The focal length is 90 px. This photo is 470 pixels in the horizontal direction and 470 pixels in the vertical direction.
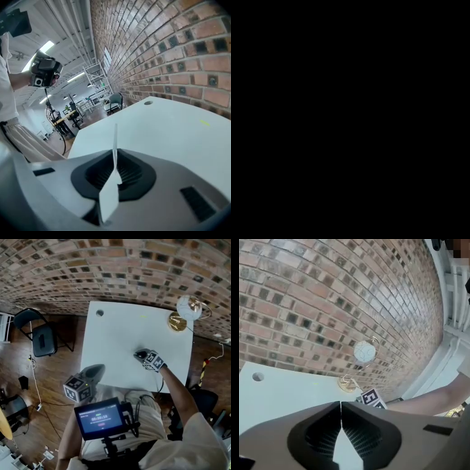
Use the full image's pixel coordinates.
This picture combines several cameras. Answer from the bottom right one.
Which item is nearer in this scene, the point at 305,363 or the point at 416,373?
the point at 305,363

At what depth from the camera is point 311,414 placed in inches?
2.50

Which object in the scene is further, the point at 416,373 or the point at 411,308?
the point at 416,373

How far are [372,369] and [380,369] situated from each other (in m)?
0.128

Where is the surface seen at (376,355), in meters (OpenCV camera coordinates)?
(0.203, 0.006, 0.875)

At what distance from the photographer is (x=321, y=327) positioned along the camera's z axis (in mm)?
483

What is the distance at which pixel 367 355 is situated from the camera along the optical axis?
0.567 metres

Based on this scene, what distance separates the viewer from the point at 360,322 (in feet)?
1.965

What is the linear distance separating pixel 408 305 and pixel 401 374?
48.00 inches

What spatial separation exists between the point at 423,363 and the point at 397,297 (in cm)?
225.9

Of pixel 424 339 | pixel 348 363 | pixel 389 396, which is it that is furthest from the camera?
pixel 389 396

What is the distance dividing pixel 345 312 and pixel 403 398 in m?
3.492

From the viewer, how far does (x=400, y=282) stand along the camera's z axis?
23.11 inches

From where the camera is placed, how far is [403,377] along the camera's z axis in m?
1.790

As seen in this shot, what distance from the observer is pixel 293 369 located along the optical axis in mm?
521

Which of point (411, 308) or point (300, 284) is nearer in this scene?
point (300, 284)

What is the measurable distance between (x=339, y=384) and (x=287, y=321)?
52.1 centimetres

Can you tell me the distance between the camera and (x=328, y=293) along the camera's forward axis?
0.404 m

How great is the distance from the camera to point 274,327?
1.147 ft

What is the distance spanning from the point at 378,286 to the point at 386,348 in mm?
562

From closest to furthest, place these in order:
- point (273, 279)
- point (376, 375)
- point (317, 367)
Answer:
1. point (273, 279)
2. point (317, 367)
3. point (376, 375)

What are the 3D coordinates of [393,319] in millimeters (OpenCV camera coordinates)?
(341, -296, 751)

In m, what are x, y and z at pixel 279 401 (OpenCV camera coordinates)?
(-0.304, 0.204, 0.288)
